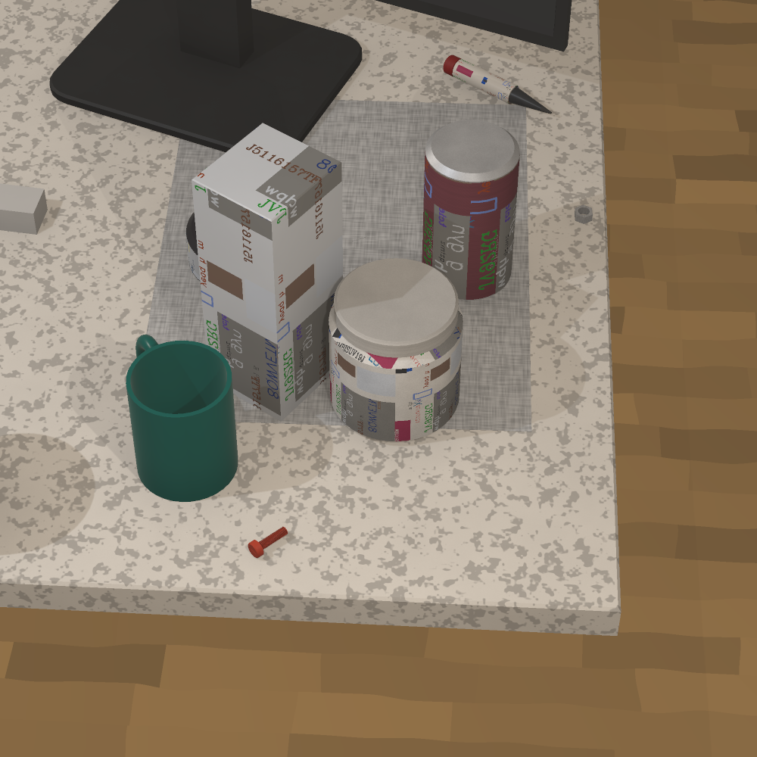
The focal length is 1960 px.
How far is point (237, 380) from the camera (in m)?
1.353
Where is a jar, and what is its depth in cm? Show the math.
Pixel: (395, 350)
Endpoints: (395, 258), (395, 440)
Size in the image = 440 - 258 = 182 px
Real size ≈ 12.3 cm
Depth = focal length * real size / size in the image = 1960 * 12.3 / 182 = 132.5 cm
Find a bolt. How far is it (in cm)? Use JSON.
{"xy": [266, 542], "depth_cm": 126.8}
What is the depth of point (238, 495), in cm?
130.6
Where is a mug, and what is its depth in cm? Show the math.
Pixel: (188, 440)
Endpoints: (176, 340), (187, 501)
Size in the image = sqrt((187 - 176)^2 + (501 - 340)^2) = 161 px
Real size ≈ 10.7 cm
Depth = focal length * real size / size in the image = 1960 * 10.7 / 161 = 130.3 cm
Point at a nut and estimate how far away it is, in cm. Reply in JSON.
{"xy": [583, 211], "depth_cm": 149.7}
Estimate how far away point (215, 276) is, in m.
1.292
